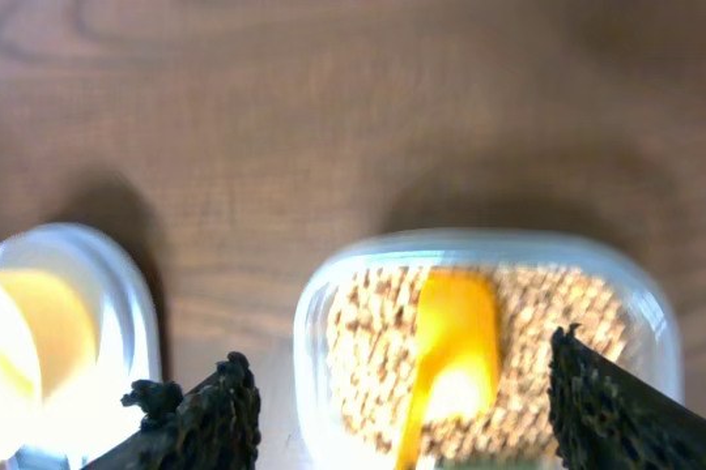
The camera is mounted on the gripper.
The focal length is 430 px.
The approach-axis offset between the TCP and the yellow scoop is 6.1 centimetres.
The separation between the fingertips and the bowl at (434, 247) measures 9.6 centimetres.
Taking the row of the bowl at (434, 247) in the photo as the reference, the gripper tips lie below it.
